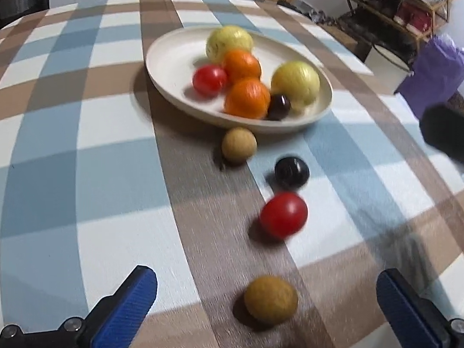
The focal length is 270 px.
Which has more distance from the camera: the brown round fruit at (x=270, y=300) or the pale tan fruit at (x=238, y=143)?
pale tan fruit

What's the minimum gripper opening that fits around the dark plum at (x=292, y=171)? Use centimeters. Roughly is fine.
3

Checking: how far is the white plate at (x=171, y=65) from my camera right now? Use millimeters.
274

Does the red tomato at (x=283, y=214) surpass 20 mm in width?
Yes

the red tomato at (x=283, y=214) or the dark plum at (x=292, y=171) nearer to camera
red tomato

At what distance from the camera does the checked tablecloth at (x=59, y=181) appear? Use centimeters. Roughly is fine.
16

